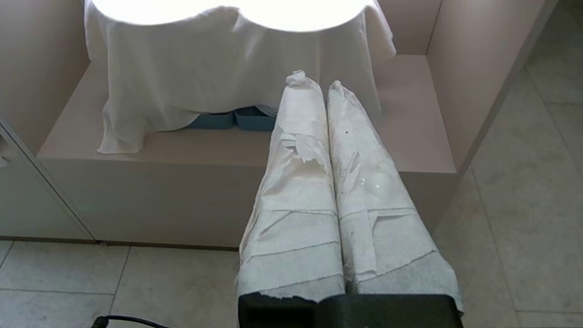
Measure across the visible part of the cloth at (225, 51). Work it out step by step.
Real size ≈ 51.6 cm
Endpoints: (106, 65), (391, 33)
Size in pixels = √((391 − 106)² + (65 − 33)²) = 287 px
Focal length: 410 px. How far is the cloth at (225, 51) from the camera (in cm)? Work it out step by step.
Depth = focal length × real size / size in pixels = 410 × 51.6 / 287 = 73.7 cm
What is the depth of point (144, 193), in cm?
87.8
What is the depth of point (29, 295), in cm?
101.7
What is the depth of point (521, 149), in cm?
128.9
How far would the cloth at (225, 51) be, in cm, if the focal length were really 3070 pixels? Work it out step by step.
Depth = focal length × real size / size in pixels = 3070 × 51.6 / 287 = 552.0 cm
